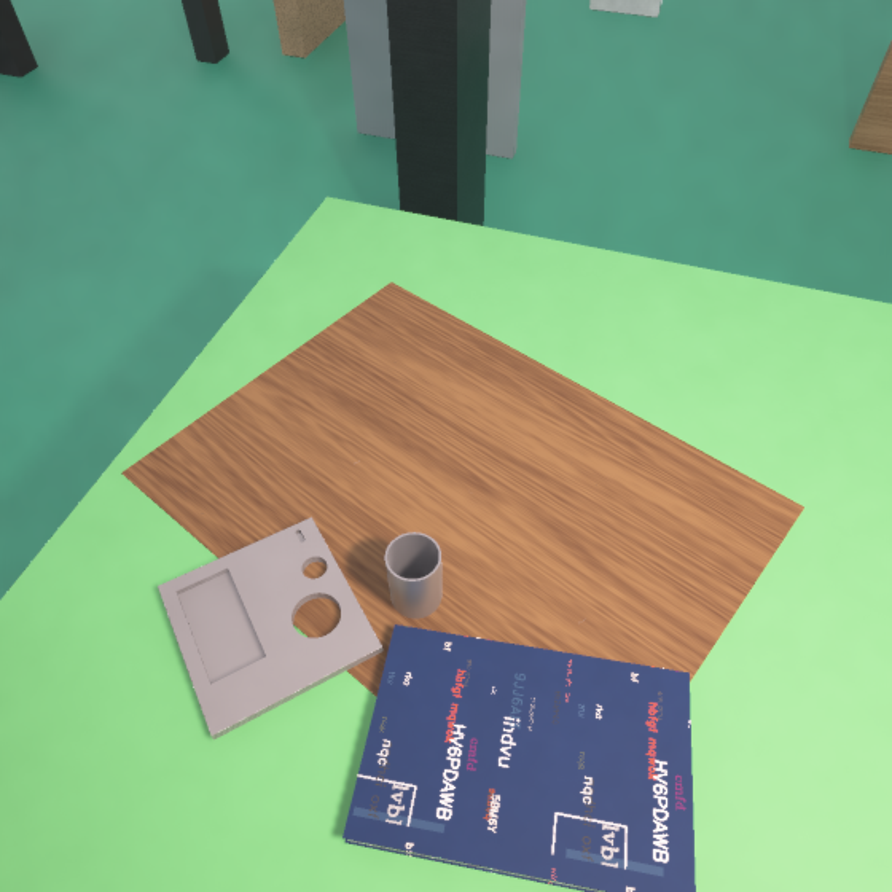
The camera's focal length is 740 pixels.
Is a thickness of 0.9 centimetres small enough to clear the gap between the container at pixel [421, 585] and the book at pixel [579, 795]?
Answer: Yes
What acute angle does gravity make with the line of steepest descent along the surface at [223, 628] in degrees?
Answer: 90 deg
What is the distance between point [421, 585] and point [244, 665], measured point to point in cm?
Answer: 16.4 centimetres
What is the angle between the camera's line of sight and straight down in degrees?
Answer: 40 deg
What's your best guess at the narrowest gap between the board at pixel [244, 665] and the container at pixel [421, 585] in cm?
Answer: 2.6 centimetres
